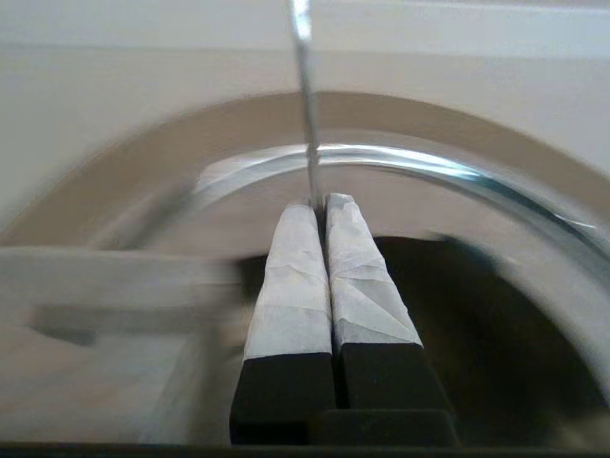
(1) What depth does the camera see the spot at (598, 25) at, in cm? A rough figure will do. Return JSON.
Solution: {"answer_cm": 28}
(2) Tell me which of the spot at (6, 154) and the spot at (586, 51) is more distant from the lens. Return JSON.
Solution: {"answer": "spot at (586, 51)"}
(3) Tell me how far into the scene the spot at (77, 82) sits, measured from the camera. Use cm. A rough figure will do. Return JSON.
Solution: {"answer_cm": 22}
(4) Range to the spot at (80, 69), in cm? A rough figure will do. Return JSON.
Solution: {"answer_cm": 23}
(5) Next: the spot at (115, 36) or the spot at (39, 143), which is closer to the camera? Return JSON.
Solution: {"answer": "spot at (39, 143)"}
